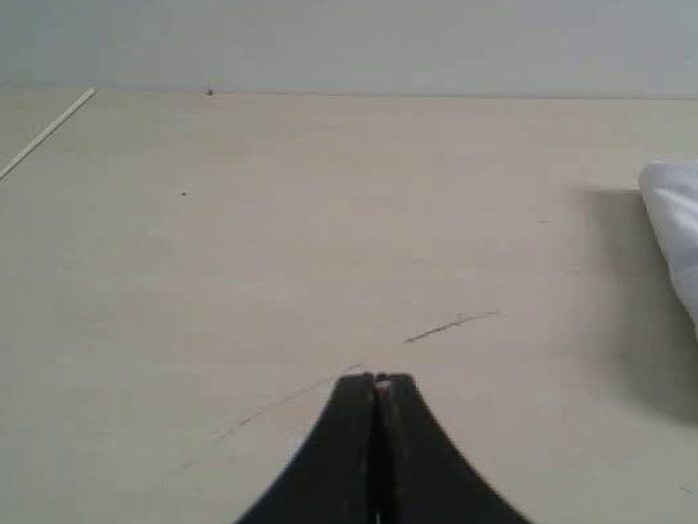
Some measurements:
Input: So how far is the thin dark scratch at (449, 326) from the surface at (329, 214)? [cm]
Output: 15.1 centimetres
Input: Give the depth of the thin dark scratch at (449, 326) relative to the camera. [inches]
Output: 15.3 inches
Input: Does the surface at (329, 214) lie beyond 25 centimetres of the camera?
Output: Yes
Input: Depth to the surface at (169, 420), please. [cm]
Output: 34.0 centimetres
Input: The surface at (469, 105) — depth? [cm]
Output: 65.2 centimetres
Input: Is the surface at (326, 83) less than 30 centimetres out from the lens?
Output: No
